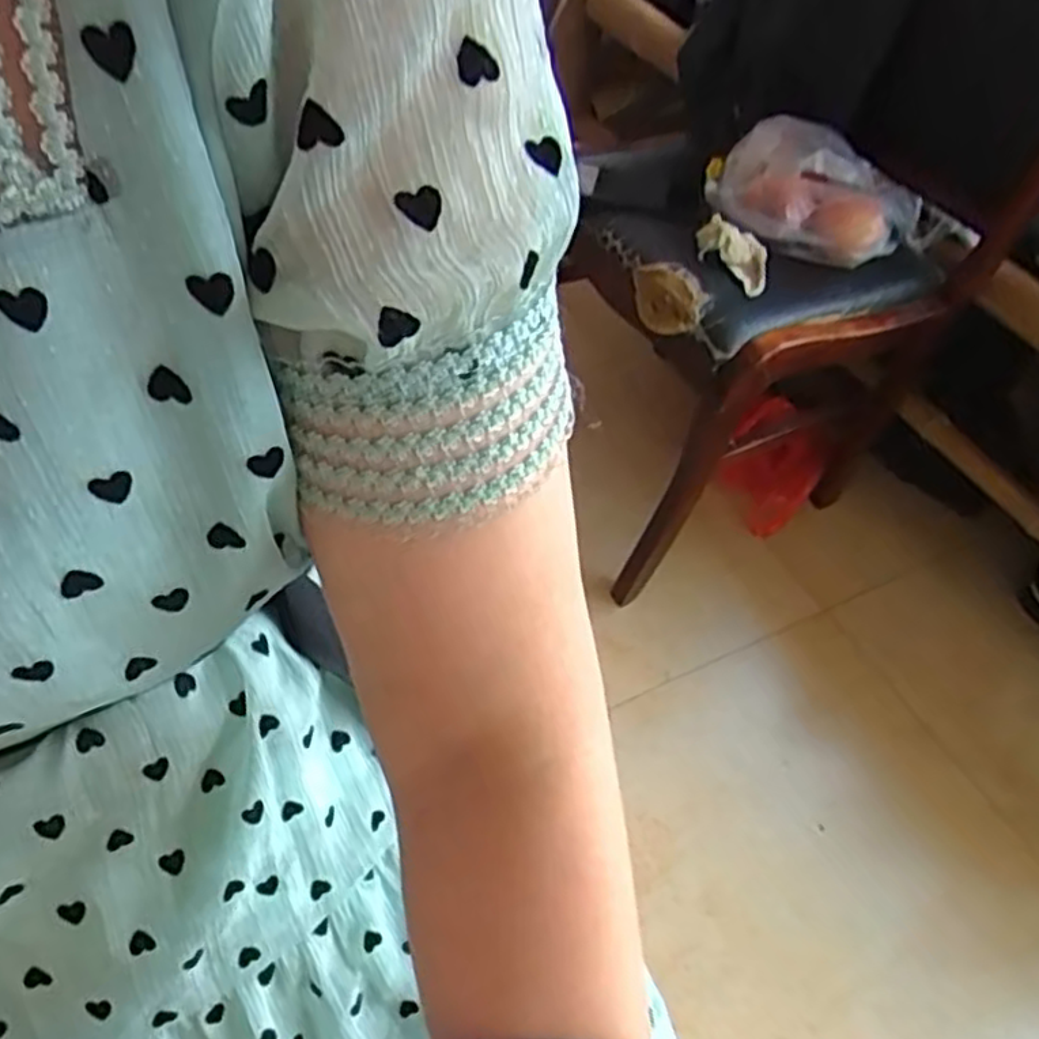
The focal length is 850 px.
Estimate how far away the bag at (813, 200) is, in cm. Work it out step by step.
Opposite edges: (733, 146), (895, 249)
True size: about 21.3 cm
Apparent size = sqrt((895 - 733)^2 + (249 - 146)^2) = 192 px
Depth = focal length * true size / apparent size = 850 * 21.3 / 192 = 94.3 cm
